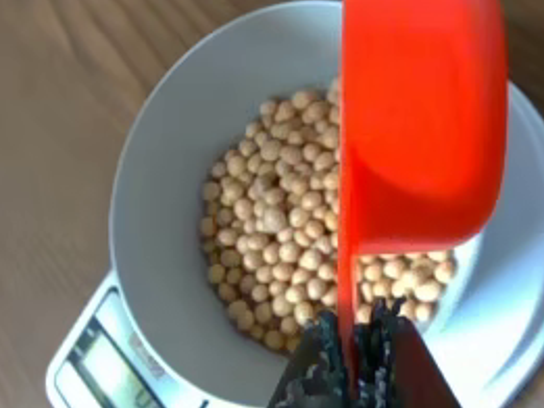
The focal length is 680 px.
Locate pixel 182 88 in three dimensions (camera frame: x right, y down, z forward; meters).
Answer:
(-0.029, -0.039, 0.226)

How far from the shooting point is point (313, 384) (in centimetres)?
8.3

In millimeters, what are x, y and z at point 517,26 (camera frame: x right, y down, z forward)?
(97, -70, 253)

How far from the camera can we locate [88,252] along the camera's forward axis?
0.337m

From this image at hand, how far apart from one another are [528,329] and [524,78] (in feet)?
0.328

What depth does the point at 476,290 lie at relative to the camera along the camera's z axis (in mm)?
206

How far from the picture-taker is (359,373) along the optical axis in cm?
8.6

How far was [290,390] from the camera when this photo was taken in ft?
0.270

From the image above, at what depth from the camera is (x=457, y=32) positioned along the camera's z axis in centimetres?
9.8

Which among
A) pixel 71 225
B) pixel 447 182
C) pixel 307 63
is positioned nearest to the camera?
pixel 447 182

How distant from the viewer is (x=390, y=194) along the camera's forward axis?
0.096 meters

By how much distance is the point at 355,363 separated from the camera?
0.290 feet

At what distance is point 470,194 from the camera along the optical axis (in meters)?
0.097

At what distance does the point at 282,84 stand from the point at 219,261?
0.065 metres

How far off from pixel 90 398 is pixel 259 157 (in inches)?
5.26

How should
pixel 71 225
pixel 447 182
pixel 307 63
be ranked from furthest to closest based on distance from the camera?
1. pixel 71 225
2. pixel 307 63
3. pixel 447 182

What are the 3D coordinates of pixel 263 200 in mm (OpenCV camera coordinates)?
(-2, -1, 233)

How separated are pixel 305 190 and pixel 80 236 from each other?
0.518ft

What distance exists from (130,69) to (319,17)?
0.551ft

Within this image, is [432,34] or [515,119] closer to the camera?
[432,34]

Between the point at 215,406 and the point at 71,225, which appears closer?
the point at 215,406

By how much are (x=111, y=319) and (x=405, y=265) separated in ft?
0.457

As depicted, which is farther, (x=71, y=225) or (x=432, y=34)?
(x=71, y=225)
